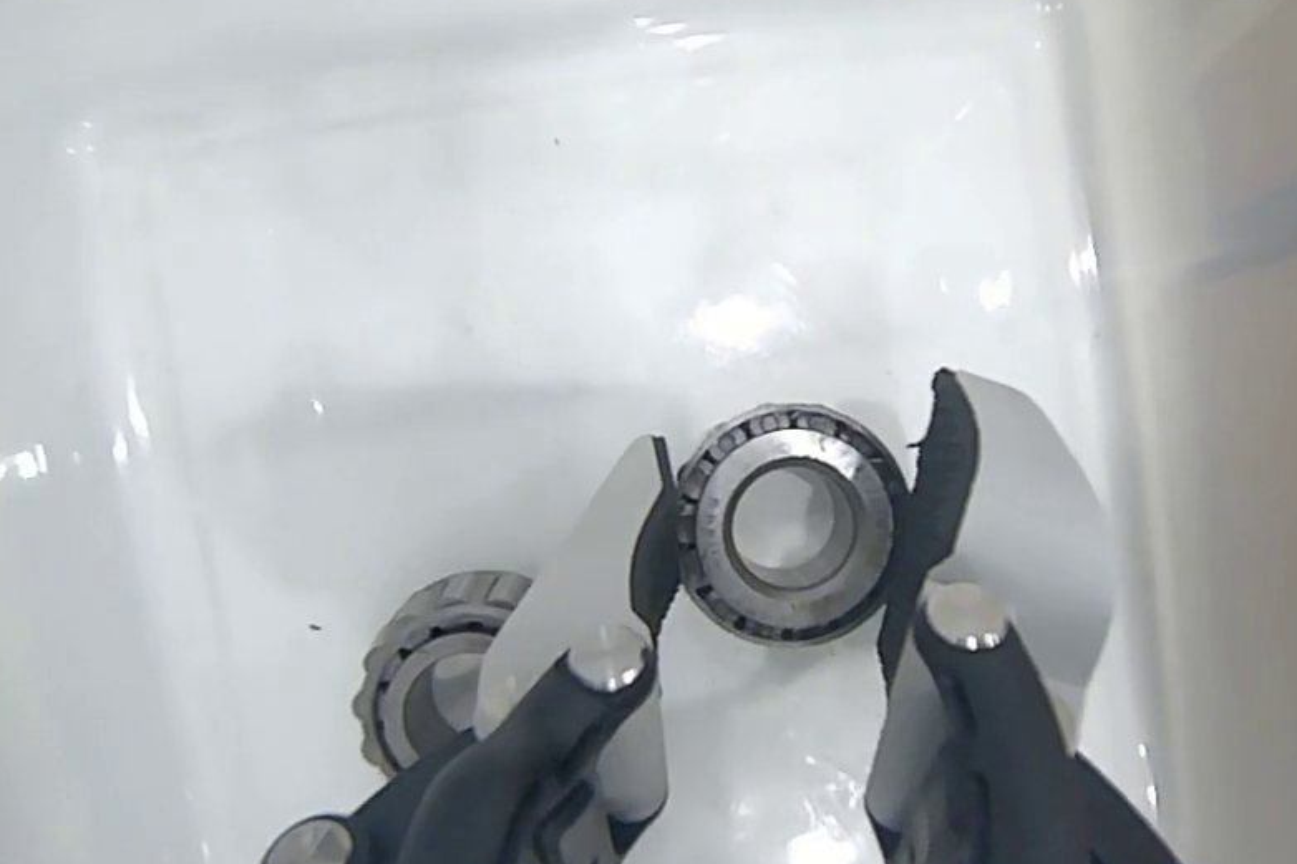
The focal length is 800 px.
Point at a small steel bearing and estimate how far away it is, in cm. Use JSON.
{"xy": [778, 551], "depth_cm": 12.6}
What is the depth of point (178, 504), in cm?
12.8
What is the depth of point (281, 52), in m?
0.125
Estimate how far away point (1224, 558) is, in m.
0.128
